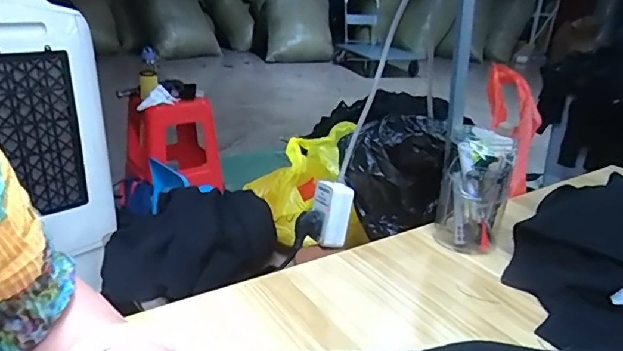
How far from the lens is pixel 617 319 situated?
0.498 metres

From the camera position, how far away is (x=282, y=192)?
0.900 metres

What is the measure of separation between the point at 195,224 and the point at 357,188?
1.037ft

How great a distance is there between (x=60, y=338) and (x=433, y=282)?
0.418 meters

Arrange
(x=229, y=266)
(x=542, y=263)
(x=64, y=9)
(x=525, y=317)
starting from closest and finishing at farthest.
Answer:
1. (x=525, y=317)
2. (x=542, y=263)
3. (x=229, y=266)
4. (x=64, y=9)

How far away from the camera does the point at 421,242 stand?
2.128ft

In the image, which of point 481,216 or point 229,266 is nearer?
point 481,216

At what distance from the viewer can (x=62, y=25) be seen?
106.5cm

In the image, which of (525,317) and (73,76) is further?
(73,76)

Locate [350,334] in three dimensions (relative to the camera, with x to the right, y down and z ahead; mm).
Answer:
(39, 159, 479)

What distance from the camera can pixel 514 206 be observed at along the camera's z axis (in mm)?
781

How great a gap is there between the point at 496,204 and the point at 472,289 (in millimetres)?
121

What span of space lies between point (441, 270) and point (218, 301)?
270mm

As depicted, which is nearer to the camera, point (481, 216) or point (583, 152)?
point (481, 216)

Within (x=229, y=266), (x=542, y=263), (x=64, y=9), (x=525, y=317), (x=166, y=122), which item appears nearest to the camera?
(x=525, y=317)

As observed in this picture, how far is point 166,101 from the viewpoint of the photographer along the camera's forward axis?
210.1cm

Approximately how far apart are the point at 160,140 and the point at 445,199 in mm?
1650

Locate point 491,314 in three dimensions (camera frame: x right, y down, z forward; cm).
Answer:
(19.2, 14.8, 51.6)

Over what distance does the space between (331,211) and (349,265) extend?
0.114 metres

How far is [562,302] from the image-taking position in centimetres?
52.7

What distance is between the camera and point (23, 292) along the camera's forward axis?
0.763 ft

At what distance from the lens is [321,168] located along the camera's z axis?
77.7 centimetres

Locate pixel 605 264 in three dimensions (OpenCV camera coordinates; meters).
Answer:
(0.317, 0.096, 0.523)
